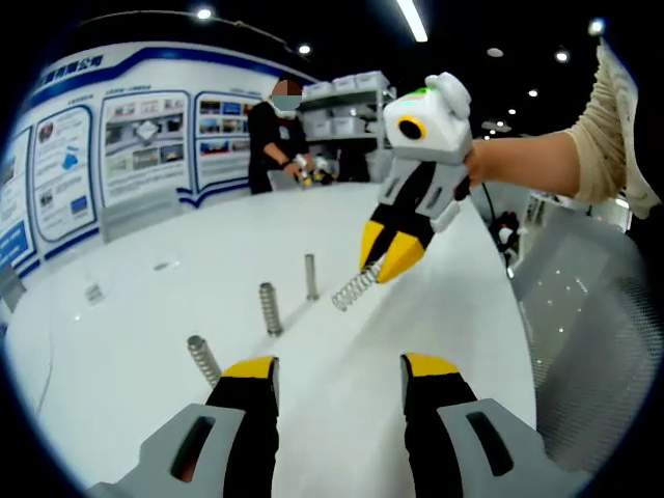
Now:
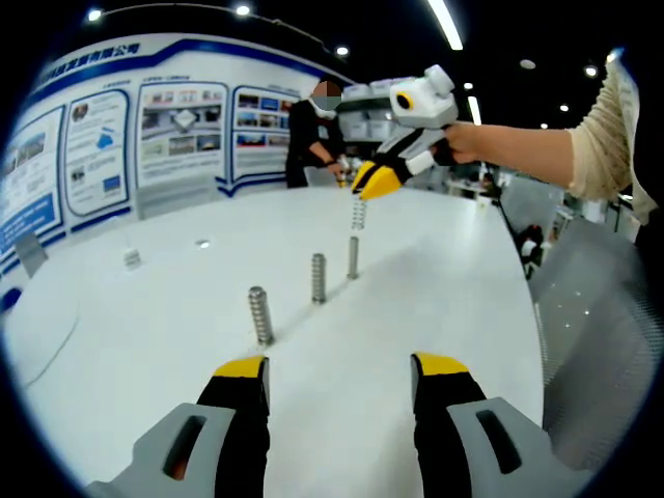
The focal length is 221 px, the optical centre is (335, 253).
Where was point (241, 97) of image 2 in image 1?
[202, 103]
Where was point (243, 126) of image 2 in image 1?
[206, 133]
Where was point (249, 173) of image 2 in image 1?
[214, 182]
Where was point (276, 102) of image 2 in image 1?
[238, 106]
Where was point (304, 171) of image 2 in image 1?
[268, 175]
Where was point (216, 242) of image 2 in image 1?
[173, 265]
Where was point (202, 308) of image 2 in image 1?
[158, 348]
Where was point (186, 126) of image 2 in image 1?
[148, 138]
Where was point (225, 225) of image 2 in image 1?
[184, 244]
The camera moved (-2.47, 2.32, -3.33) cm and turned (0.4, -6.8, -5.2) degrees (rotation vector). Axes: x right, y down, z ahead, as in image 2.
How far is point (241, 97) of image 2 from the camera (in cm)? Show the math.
Same point in image 1: (202, 103)
Lens distortion: too large to triangulate
Depth ≈ 171.4 cm
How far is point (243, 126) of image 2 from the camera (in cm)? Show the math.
Same point in image 1: (206, 133)
Lens distortion: too large to triangulate
Depth ≈ 188.5 cm
